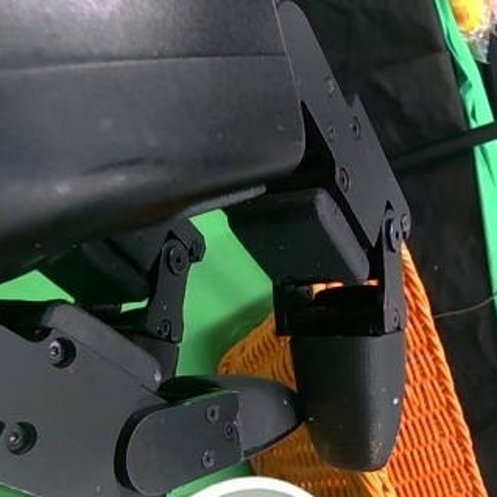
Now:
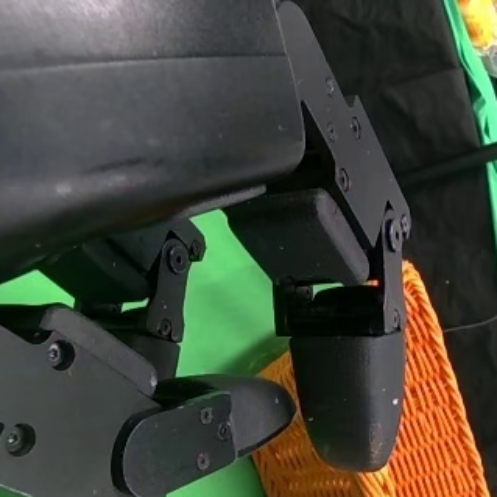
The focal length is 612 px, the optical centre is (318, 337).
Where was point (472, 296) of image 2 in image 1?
[461, 282]
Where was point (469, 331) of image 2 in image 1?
[458, 316]
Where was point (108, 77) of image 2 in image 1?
on the gripper
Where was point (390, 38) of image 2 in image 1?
[376, 20]
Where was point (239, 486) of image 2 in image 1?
hidden
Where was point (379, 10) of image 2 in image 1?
out of view
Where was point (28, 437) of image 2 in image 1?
on the gripper
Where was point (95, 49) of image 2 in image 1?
on the gripper
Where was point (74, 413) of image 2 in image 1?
on the gripper
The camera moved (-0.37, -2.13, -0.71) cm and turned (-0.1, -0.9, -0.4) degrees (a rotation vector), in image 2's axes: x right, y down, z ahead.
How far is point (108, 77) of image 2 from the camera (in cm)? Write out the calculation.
Same point in image 1: it moves with the camera, so can't triangulate
Depth by eye: about 6.2 cm
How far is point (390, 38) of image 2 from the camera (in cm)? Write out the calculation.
Same point in image 1: (376, 20)
Lens distortion: small
With the camera's turn undone = (376, 20) rotated by (0.1, 0.9, 0.4) degrees = (388, 19)
Shift in y = 19 - 38 = -19 px
Pixels from centre = 19 - 337 = -318 px
Depth = (focal length * move down - pixels from centre * move ahead) / shift = (612 * (-2.13) - (-318) * (-0.71)) / (-19) = (-1303.56 - 225.78) / (-19) = -1529.34 / (-19) = 80.5 cm
